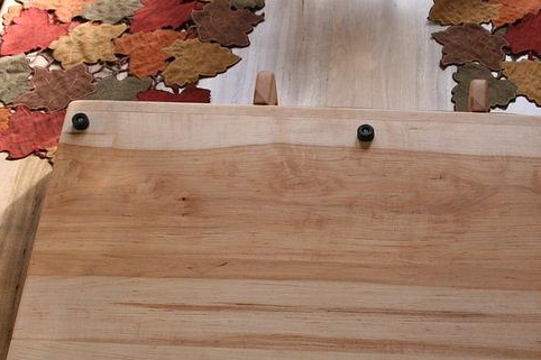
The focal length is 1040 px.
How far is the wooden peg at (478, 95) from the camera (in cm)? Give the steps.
Edge pixels: (478, 78), (478, 112)
True size ≈ 4.9 cm
Apparent size = 112 - 78 = 34 px
Depth = focal length * true size / apparent size = 1040 * 4.9 / 34 = 149.9 cm
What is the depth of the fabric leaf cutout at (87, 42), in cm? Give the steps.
Edge pixels: (52, 42), (121, 35)
True size ≈ 11.1 cm
Apparent size = sqrt((121 - 52)^2 + (42 - 35)^2) = 69 px
Depth = focal length * true size / apparent size = 1040 * 11.1 / 69 = 167.3 cm
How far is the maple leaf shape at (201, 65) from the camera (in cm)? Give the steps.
Edge pixels: (163, 80), (237, 54)
True size ≈ 12.5 cm
Apparent size = sqrt((237 - 163)^2 + (80 - 54)^2) = 78 px
Depth = focal length * true size / apparent size = 1040 * 12.5 / 78 = 166.7 cm
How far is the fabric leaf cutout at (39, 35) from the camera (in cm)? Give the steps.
Edge pixels: (2, 34), (71, 24)
True size ≈ 11.3 cm
Apparent size = sqrt((71 - 2)^2 + (34 - 24)^2) = 70 px
Depth = focal length * true size / apparent size = 1040 * 11.3 / 70 = 167.9 cm
